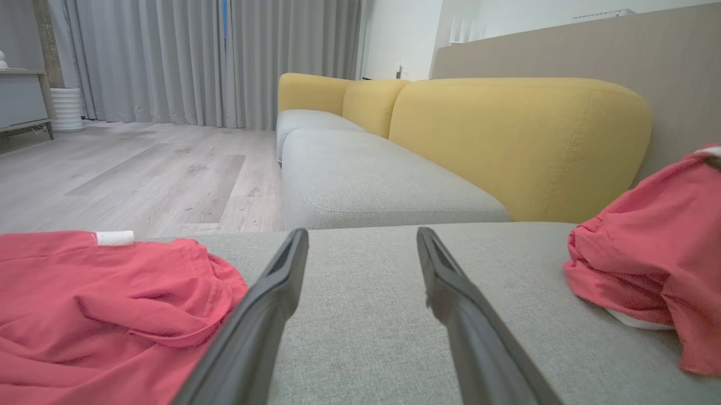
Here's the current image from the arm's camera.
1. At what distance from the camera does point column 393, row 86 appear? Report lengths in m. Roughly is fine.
1.6
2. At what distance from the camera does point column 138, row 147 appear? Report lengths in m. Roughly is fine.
2.0
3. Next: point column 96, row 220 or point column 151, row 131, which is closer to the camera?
point column 96, row 220
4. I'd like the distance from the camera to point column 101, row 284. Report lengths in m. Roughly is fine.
0.2
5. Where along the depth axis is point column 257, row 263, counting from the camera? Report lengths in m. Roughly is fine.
0.3
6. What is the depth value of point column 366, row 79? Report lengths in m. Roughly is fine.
2.9
